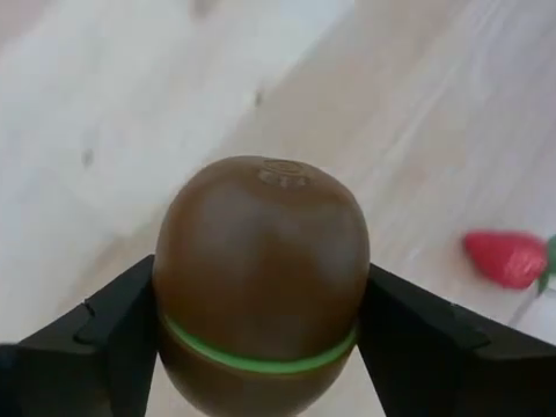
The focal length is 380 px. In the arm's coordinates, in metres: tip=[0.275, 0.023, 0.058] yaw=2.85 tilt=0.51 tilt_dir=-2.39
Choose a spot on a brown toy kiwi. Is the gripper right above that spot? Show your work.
Brown toy kiwi: pixel (262, 266)
Going straight down, the gripper lands at: (262, 277)
Gap right in the image ≈ -0.013 m
Gap up in the image ≈ 0.005 m
Image right, in the arm's axes = (cos(yaw), sin(yaw)) = (cos(2.85), sin(2.85)) = (-0.958, 0.287)
Image up, in the arm's axes = (-sin(yaw), cos(yaw)) = (-0.287, -0.958)
Move = gap right × image right + gap up × image up = -0.013 × (-0.958, 0.287) + 0.005 × (-0.287, -0.958) = (0.011, -0.009) m
Goal = tip + move = (0.275, 0.023) + (0.011, -0.009) = (0.286, 0.014) m
Length of the move = √(0.011² + (-0.009)²) = 0.014 m
Lined up (within 0.02 m)? 0.014 < 0.02, so yes
